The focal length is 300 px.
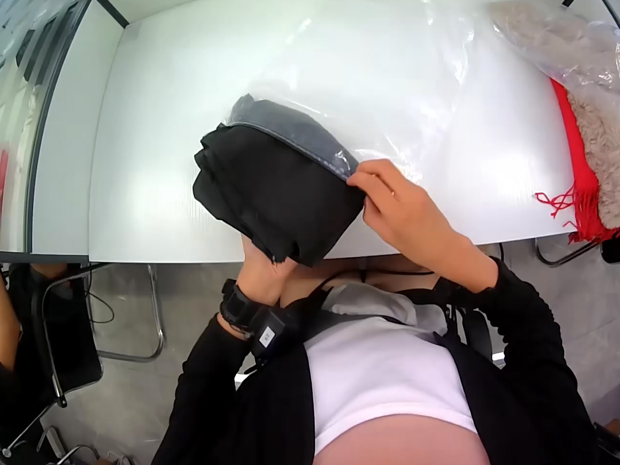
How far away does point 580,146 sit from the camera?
0.301m

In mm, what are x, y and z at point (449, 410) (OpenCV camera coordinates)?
(101, 135, 173)

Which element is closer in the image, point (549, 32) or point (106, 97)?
point (549, 32)

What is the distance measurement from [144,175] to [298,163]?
0.263 metres

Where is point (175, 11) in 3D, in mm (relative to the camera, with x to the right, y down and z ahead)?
(-272, -424, 412)

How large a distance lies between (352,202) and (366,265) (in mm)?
353

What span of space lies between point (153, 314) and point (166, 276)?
182mm

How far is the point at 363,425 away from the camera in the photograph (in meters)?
0.180

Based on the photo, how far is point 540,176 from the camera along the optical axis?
0.335 m

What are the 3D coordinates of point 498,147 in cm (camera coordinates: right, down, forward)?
(26.4, -11.5, 34.0)

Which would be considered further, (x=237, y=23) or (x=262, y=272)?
(x=237, y=23)

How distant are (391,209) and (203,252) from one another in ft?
0.829

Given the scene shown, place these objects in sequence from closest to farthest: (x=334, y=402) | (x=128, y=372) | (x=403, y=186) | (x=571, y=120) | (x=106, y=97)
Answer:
(x=334, y=402)
(x=403, y=186)
(x=571, y=120)
(x=106, y=97)
(x=128, y=372)

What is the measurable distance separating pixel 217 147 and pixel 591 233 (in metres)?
0.563

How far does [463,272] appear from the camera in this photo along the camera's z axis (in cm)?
26.7

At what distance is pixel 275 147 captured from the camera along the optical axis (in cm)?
29.9

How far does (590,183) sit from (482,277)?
0.926 ft

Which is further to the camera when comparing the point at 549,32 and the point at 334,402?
the point at 549,32

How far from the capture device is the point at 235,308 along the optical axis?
316 mm

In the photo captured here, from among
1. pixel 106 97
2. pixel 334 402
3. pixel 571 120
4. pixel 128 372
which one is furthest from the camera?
pixel 128 372

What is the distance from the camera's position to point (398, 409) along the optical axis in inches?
7.26

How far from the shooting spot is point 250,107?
0.340m

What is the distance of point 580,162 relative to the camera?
0.998 ft
